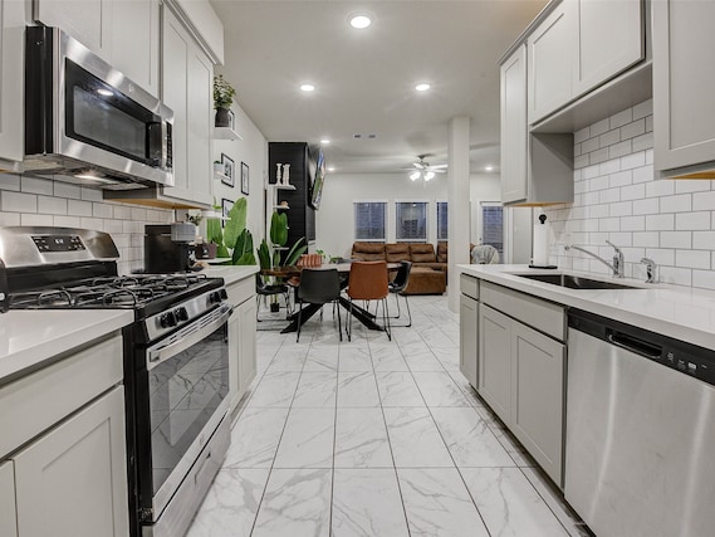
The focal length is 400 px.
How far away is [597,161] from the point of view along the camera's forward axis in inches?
95.2

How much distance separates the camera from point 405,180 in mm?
10225

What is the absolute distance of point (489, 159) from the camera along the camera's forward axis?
889cm

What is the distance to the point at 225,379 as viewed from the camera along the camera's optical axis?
2.06 meters

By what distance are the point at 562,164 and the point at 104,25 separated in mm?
2637

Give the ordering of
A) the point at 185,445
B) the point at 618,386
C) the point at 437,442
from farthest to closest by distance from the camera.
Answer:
the point at 437,442, the point at 185,445, the point at 618,386

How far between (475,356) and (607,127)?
1.59 metres

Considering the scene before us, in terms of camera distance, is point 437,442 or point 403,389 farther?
point 403,389

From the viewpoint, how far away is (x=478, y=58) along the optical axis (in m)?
3.99

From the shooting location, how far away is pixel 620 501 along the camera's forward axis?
125 cm

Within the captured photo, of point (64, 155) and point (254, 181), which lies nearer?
point (64, 155)

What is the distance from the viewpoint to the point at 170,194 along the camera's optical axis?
2164 millimetres

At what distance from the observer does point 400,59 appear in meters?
3.97

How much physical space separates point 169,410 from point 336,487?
33.4 inches

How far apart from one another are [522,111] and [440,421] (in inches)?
82.3

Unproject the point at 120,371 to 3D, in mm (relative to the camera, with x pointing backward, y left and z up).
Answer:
(-1157, 696, -301)

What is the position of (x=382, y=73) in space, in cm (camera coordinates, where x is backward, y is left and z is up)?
(-428, -27, 210)

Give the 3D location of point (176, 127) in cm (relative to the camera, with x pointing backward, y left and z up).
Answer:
(-227, 104, 81)

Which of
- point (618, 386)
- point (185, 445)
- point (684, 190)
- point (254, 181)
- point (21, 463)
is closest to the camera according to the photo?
point (21, 463)

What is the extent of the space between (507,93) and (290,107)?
323 centimetres

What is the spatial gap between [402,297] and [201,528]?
6500 millimetres

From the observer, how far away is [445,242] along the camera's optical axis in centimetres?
1007

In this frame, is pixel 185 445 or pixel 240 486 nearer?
pixel 185 445
